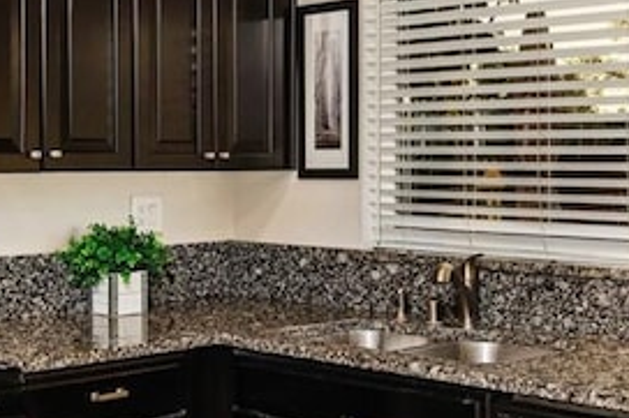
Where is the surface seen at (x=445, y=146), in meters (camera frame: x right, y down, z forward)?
(0.40, -0.19, 3.63)

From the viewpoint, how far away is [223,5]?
12.3 feet

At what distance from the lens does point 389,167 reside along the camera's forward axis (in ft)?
12.4

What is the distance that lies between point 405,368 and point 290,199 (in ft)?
4.22

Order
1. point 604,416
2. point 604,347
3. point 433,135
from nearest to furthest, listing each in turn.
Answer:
point 604,416 → point 604,347 → point 433,135

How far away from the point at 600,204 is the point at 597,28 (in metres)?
0.48

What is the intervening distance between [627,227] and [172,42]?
1443mm

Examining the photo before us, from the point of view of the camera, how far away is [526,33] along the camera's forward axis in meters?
3.39

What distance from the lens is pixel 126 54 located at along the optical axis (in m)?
3.47

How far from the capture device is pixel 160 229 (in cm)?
400

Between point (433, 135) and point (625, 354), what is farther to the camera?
point (433, 135)

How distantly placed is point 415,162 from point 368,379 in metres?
0.95

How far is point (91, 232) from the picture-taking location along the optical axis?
366 centimetres

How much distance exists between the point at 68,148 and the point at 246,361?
78cm

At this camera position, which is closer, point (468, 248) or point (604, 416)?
point (604, 416)

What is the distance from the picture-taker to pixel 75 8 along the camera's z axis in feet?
10.9

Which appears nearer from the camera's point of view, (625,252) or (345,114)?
(625,252)

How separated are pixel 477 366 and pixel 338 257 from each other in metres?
1.14

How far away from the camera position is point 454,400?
278cm

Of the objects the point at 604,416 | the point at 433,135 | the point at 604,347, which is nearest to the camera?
the point at 604,416

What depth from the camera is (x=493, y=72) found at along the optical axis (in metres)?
3.49

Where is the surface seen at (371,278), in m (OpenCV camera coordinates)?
(0.18, 0.22, 3.76)

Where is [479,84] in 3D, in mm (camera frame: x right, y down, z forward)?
(492, -373, 3535)
